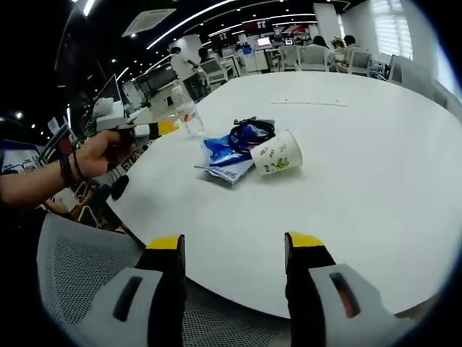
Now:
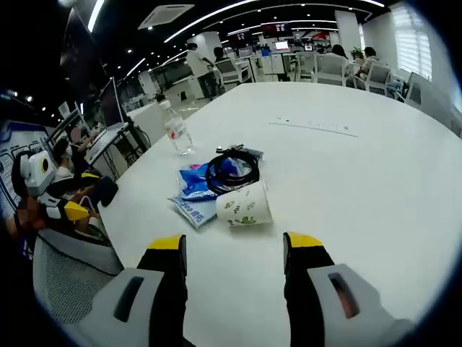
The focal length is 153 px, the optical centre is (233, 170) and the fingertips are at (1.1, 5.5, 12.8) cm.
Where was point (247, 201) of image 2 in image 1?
[279, 144]
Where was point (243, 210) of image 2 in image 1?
[277, 153]
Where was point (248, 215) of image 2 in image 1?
[282, 156]
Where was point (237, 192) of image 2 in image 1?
[268, 142]
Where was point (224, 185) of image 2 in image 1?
[248, 146]
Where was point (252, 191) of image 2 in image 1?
[281, 137]
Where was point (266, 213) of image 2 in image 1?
[297, 153]
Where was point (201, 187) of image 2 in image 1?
[226, 153]
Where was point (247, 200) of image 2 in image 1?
[279, 143]
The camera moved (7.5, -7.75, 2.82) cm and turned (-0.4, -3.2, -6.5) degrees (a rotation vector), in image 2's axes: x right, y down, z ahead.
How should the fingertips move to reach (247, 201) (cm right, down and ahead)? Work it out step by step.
Same point in image 1: (279, 144)
Lens distortion: small
Corrected for the turn = (279, 144) rotated by (0.4, 3.2, 6.5) degrees = (291, 148)
Disparity in y = 148 - 201 = -53 px
Pixels from centre = 148 - 170 = -22 px
Depth = (focal length * move down - pixels from centre * move ahead) / disparity = (153 * (-7.75) - (-22) * 2.82) / (-53) = (-1185.75 - (-62.04)) / (-53) = -1123.71 / (-53) = 21.2 cm
Right of the camera = (x - centre x) * depth / focal length = (247 - 233) * 21.2 / 153 = 1.9 cm
Down from the camera = (y - centre y) * depth / focal length = (201 - 170) * 21.2 / 153 = 4.3 cm
Offset = (right, down, depth) - fingertips = (1.9, 4.3, 21.2) - (1.1, 5.5, 12.8) = (0.8, -1.2, 8.4) cm
Would closing now pinch that exact spot? no
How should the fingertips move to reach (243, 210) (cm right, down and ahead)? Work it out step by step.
Same point in image 1: (277, 153)
Lens distortion: small
Corrected for the turn = (277, 153) rotated by (0.4, 3.2, 6.5) degrees = (288, 157)
Disparity in y = 157 - 210 = -53 px
Pixels from centre = 157 - 170 = -13 px
Depth = (focal length * move down - pixels from centre * move ahead) / disparity = (153 * (-7.75) - (-13) * 2.82) / (-53) = (-1185.75 - (-36.66)) / (-53) = -1149.09 / (-53) = 21.7 cm
Right of the camera = (x - centre x) * depth / focal length = (243 - 233) * 21.7 / 153 = 1.4 cm
Down from the camera = (y - centre y) * depth / focal length = (210 - 170) * 21.7 / 153 = 5.7 cm
Offset = (right, down, depth) - fingertips = (1.4, 5.7, 21.7) - (1.1, 5.5, 12.8) = (0.3, 0.2, 8.9) cm
Would closing now pinch that exact spot? no
